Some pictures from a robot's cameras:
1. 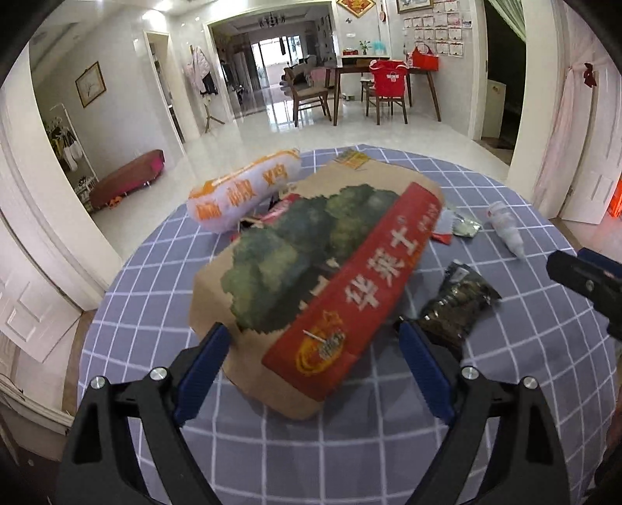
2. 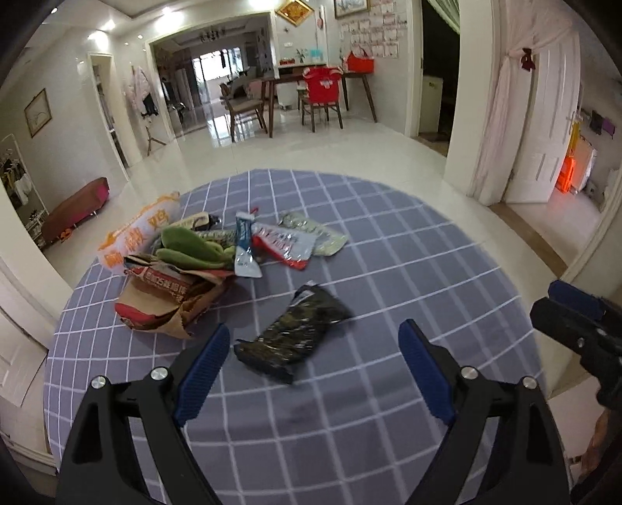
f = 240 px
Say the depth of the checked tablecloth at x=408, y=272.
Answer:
Approx. 0.19 m.
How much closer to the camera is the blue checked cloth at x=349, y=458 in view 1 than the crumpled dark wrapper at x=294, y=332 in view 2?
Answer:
0.07 m.
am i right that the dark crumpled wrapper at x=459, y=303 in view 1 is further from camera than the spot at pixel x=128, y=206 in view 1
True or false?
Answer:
False.
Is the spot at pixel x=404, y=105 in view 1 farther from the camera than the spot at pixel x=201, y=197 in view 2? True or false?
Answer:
True.
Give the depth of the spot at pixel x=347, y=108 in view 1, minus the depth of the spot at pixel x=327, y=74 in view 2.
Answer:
0.96 m.
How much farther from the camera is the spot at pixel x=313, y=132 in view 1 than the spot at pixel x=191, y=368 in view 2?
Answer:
2.23 m.
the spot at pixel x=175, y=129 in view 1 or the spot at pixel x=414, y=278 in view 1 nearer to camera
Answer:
The spot at pixel x=414, y=278 in view 1.
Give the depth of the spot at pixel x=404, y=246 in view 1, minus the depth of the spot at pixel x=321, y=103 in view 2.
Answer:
-2.06 m.
